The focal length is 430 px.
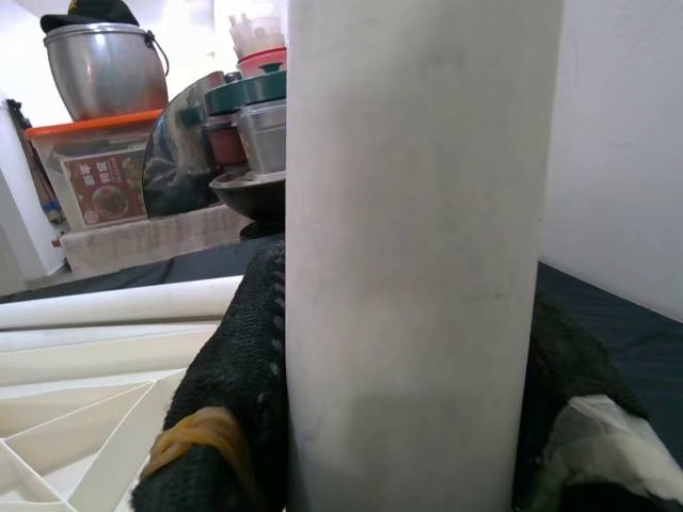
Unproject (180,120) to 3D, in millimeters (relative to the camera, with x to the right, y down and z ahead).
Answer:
(-421, -331, 1124)

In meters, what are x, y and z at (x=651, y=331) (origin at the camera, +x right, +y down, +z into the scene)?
(0.234, 0.064, 0.328)

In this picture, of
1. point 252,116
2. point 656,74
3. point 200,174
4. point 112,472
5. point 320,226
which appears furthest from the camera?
point 200,174

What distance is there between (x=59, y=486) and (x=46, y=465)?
29 millimetres

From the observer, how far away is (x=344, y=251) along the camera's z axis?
5.4 centimetres

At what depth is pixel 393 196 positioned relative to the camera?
5.3cm

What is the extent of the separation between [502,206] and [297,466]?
0.148ft

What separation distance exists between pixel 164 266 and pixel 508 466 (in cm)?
67.9

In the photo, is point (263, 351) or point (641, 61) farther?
point (641, 61)

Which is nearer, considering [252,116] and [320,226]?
[320,226]

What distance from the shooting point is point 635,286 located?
406 mm

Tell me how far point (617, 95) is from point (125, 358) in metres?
0.480

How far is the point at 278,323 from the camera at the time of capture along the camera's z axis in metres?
0.065

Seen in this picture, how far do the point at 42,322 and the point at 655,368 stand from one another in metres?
0.500

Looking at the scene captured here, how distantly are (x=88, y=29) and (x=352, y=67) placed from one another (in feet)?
4.245

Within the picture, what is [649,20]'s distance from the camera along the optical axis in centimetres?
35.0

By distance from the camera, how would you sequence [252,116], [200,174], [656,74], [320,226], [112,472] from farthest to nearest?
[200,174]
[252,116]
[656,74]
[112,472]
[320,226]

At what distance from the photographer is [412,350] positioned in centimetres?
5.3

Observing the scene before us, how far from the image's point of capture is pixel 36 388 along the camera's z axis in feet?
1.120

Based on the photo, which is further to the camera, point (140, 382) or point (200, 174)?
point (200, 174)

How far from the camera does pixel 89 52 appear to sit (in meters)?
1.075

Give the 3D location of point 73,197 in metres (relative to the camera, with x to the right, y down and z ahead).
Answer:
(-0.686, -0.125, 1.097)

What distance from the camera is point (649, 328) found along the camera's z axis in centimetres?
33.2
